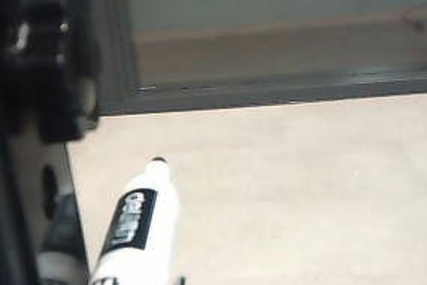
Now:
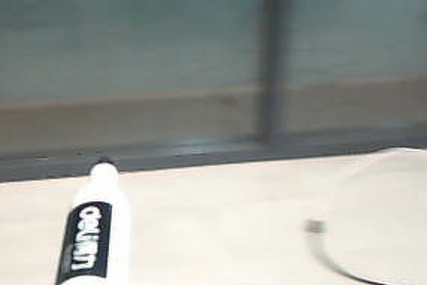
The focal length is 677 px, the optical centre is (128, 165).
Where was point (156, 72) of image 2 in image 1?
out of view
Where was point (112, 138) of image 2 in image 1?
[289, 66]
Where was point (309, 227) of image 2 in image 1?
out of view
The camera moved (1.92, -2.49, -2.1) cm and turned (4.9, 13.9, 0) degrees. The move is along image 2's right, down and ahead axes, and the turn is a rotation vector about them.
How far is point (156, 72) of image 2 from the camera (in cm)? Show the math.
Match in image 1: out of view, so can't triangulate
Depth ~ 217.3 cm
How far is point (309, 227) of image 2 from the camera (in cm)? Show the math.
Match in image 1: out of view, so can't triangulate
Depth ~ 191.9 cm
